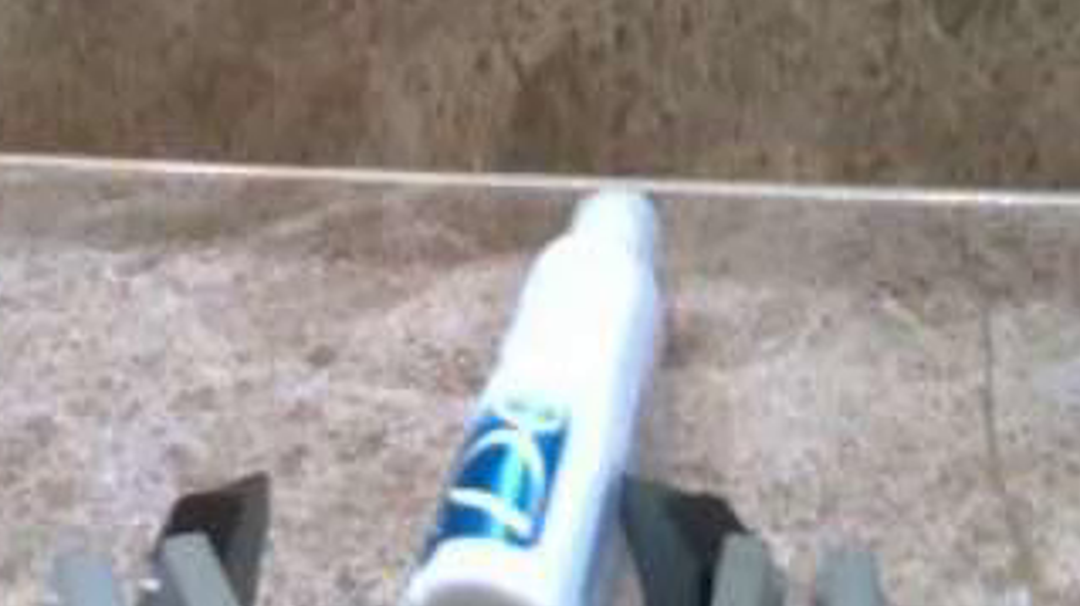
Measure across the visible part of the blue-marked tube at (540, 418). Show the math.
Actual span ≈ 3.6 cm
Endpoints: (474, 405), (636, 438)
Span in pixels = √((636 - 474)² + (438 - 405)²) = 165 px
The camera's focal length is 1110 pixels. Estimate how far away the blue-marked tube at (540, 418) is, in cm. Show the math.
Depth = focal length × actual span / span in pixels = 1110 × 3.6 / 165 = 24.2 cm
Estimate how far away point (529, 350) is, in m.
0.250
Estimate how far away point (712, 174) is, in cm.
37.4
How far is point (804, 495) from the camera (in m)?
0.261
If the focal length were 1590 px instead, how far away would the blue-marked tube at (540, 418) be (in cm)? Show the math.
Depth = focal length × actual span / span in pixels = 1590 × 3.6 / 165 = 34.7 cm
